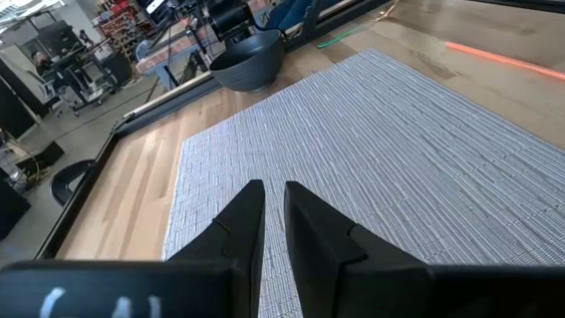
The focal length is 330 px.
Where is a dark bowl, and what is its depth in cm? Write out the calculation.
Position in the image: (245, 67)
Opposite edges: (220, 82), (282, 47)
Span in the image = sqrt((282 - 220)**2 + (82 - 47)**2) = 71 px
Physical span ~ 12.9 cm
Depth = focal length * physical span / span in the image = 330 * 12.9 / 71 = 60.0 cm
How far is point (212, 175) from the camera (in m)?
0.453
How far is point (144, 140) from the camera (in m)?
0.707
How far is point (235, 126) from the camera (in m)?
0.544
